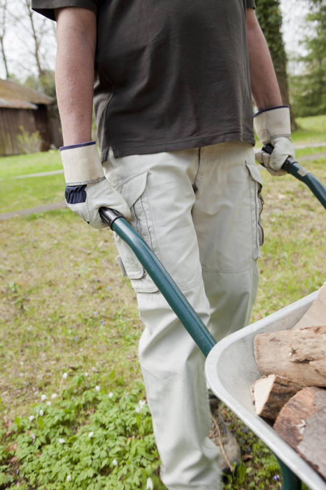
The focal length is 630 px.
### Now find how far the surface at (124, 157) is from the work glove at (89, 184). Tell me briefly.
About 0.14 m.

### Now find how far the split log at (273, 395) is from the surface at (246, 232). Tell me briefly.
About 0.67 m.

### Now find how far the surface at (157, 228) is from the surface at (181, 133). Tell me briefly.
About 0.24 m.

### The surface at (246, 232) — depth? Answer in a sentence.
It's about 1.71 m away.

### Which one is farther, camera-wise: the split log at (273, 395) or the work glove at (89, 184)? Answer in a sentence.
The work glove sits farther back.

